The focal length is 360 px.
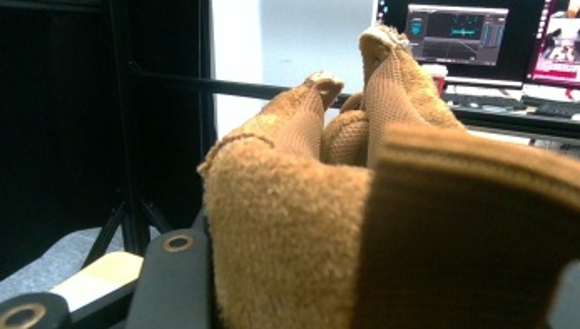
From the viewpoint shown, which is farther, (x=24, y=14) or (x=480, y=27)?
(x=480, y=27)

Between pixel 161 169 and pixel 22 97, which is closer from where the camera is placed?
pixel 22 97

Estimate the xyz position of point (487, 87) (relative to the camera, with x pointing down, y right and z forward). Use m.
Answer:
(-0.312, 0.800, 1.440)

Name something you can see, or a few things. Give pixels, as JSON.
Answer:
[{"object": "suede", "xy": [346, 251]}]

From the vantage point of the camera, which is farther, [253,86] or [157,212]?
[157,212]

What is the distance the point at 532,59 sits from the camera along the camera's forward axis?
4.474 feet

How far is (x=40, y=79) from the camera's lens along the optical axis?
1168mm

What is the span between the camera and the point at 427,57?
1.448 m

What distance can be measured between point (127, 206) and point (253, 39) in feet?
2.930

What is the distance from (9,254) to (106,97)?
613 mm

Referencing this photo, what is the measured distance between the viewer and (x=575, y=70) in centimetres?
128.8

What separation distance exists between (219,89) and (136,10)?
43.4 cm

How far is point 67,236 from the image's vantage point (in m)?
1.481

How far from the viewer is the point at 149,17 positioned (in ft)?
4.135

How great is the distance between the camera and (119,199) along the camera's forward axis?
150.5 centimetres

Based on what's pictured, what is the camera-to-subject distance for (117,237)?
1.542m

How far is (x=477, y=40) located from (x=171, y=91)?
1182 mm

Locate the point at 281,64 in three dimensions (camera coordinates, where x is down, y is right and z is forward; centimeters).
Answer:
(-45.2, -3.7, 163.1)
